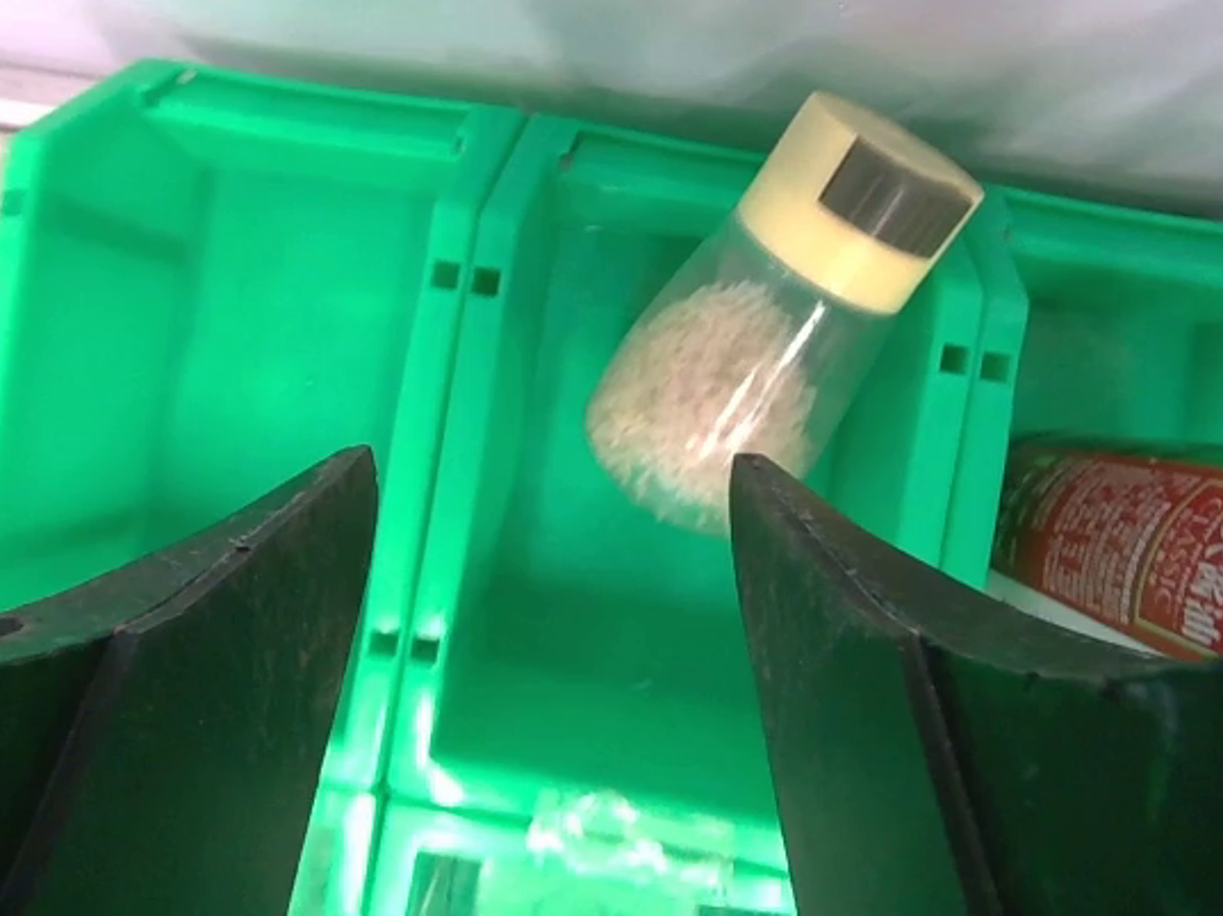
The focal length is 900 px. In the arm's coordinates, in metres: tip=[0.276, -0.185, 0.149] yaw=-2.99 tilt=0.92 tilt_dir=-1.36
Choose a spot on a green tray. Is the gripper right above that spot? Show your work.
Green tray: pixel (231, 260)
Spot straight below the gripper: (590, 446)
Offset right in the picture ≈ -0.122 m
Offset up in the picture ≈ 0.058 m
Picture right, in the arm's axes = (cos(yaw), sin(yaw)) = (cos(-2.99), sin(-2.99)) = (-0.989, -0.151)
Picture up, in the arm's axes = (-sin(yaw), cos(yaw)) = (0.151, -0.989)
Move = offset right × picture right + offset up × picture up = -0.122 × (-0.989, -0.151) + 0.058 × (0.151, -0.989) = (0.129, -0.039) m
New position = tip + move = (0.276, -0.185) + (0.129, -0.039) = (0.405, -0.224) m
Length of the move = √(0.129² + (-0.039)²) = 0.135 m
Lined up (within 0.02 m)? 0.135 ≥ 0.02, so no
